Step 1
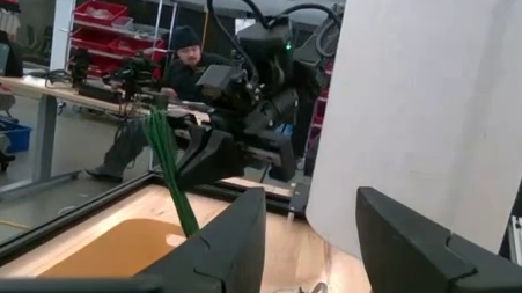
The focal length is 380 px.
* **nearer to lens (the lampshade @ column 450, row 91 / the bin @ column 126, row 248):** The lampshade
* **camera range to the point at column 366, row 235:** 0.095 m
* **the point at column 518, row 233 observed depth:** 0.701 m
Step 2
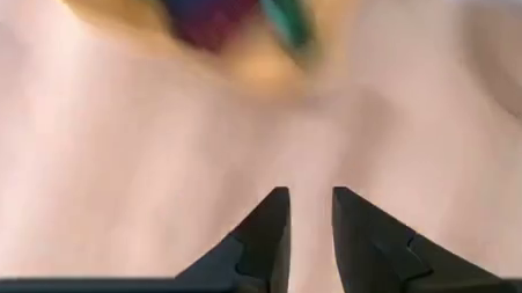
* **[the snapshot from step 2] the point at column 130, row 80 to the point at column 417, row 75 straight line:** 0.187 m
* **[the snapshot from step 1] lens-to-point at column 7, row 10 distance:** 2.665 m
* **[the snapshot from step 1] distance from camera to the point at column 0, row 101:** 2.925 m
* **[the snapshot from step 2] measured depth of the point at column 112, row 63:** 0.252 m
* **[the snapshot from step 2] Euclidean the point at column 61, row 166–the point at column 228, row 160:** 0.110 m
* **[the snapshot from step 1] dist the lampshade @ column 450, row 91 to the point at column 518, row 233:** 0.636 m
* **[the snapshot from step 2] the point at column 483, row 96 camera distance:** 0.229 m
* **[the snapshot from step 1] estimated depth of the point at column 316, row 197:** 0.305 m
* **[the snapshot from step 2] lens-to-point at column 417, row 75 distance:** 0.234 m
